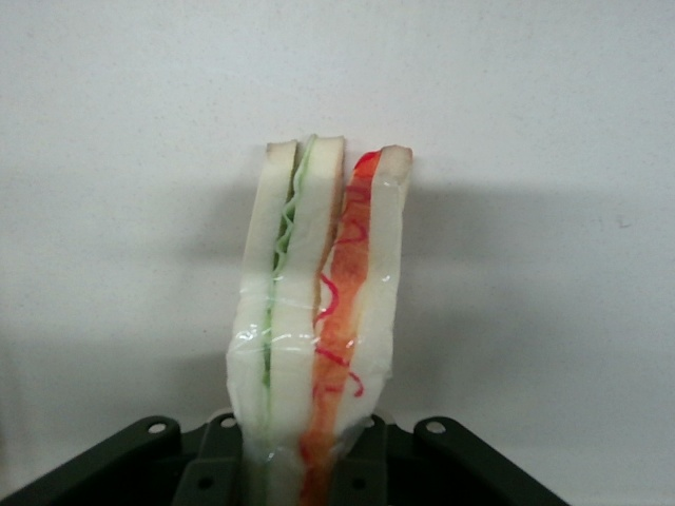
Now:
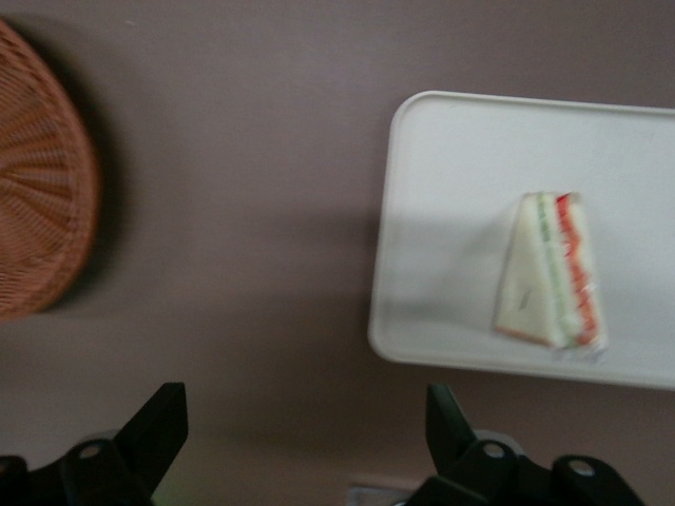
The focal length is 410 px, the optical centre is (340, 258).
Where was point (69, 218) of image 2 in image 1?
out of view
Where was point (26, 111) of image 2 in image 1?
out of view
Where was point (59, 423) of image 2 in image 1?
out of view
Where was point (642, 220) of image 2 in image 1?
[537, 198]
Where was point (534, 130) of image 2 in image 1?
out of view
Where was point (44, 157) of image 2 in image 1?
out of view
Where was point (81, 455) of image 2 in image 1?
on the gripper
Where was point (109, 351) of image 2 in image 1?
out of view
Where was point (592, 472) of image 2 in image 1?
on the gripper
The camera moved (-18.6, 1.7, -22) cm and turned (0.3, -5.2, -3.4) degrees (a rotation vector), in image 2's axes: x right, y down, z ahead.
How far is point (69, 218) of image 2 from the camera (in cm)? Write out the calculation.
In image 1: out of view, so can't triangulate
Depth by eye ≈ 39.9 cm
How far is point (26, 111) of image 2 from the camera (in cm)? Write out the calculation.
In image 1: out of view, so can't triangulate
Depth by eye ≈ 37.3 cm
